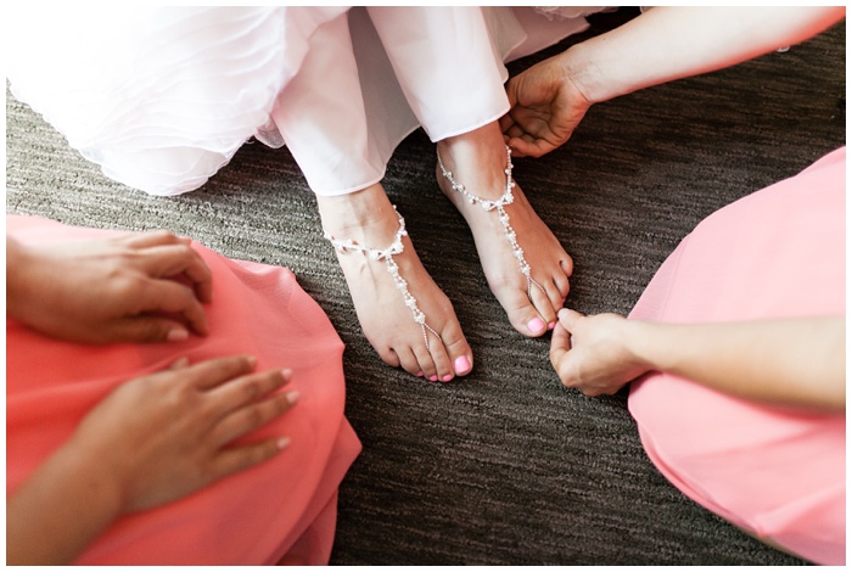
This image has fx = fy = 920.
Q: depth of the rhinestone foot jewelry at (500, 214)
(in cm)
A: 89.9cm.
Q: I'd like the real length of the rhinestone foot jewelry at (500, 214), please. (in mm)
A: 180mm.
